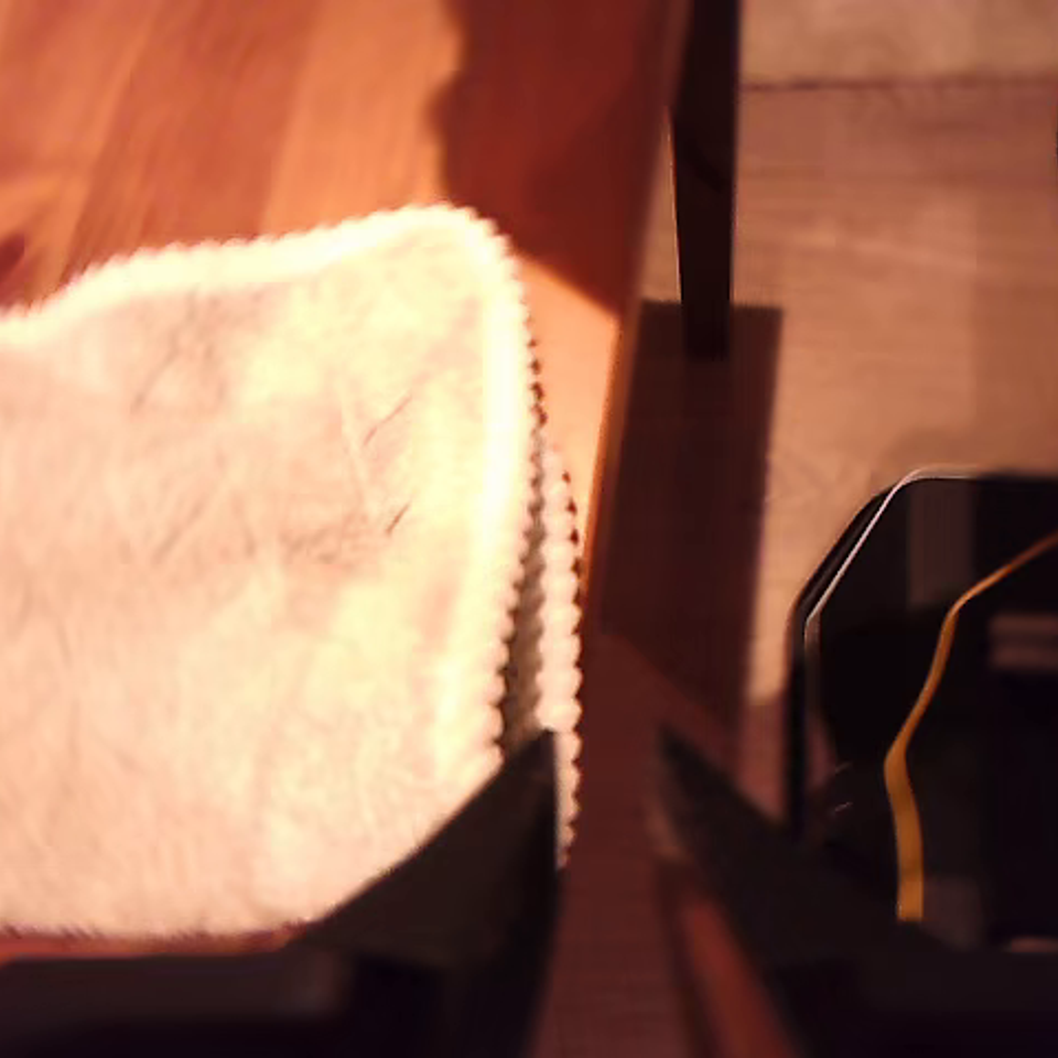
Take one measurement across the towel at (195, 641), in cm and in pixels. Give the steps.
Physical span ≈ 14.5 cm
Edge pixels: (195, 247), (195, 933)
Apparent span = 933 - 247 = 686 px
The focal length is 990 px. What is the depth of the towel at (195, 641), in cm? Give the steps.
Distance from the camera = focal length * physical span / apparent span = 990 * 14.5 / 686 = 20.9 cm
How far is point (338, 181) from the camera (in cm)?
23.1
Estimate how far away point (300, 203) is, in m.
0.232
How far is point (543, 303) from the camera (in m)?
0.212
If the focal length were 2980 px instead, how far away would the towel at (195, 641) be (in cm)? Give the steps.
Distance from the camera = focal length * physical span / apparent span = 2980 * 14.5 / 686 = 63.0 cm
